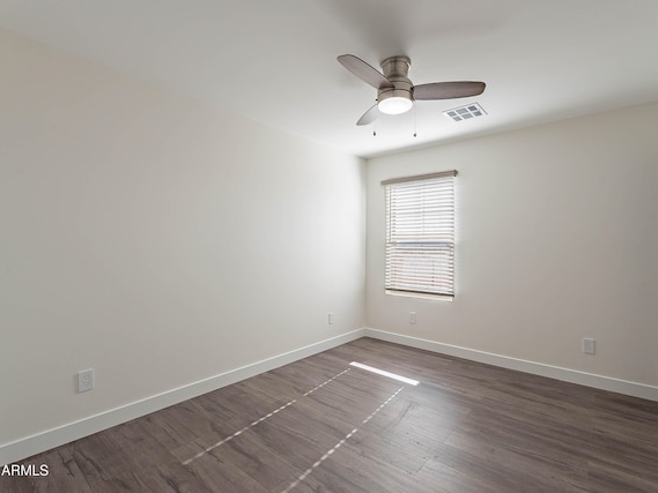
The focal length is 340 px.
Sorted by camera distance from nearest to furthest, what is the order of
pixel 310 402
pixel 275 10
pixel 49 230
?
pixel 275 10 → pixel 49 230 → pixel 310 402

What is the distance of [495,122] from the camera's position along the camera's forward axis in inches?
131

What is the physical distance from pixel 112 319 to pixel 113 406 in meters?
0.62

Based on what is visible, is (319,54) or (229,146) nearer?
(319,54)

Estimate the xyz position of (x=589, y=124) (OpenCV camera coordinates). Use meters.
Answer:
(2.42, -1.14, 3.07)

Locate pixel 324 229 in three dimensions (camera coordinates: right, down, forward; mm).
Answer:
(-53, -214, 4150)

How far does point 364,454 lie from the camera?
6.84ft

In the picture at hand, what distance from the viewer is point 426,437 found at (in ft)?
7.43

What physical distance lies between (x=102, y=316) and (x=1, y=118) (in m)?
1.34

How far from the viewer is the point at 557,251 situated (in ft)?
10.6

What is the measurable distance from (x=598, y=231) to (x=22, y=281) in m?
4.44

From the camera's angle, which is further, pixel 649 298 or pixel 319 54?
pixel 649 298

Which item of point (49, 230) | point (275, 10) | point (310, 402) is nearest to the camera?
point (275, 10)

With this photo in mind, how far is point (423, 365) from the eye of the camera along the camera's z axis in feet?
11.8

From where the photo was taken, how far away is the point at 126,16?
1861mm

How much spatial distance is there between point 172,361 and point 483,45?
126 inches

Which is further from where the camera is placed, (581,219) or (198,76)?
(581,219)

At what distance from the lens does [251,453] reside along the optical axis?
2108mm

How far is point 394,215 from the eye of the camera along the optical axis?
4503mm

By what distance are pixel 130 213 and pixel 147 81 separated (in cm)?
102

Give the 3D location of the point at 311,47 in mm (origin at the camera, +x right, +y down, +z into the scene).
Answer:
(-107, -1256, 2122)

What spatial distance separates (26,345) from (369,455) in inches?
86.8

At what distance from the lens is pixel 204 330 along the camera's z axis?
2.97m
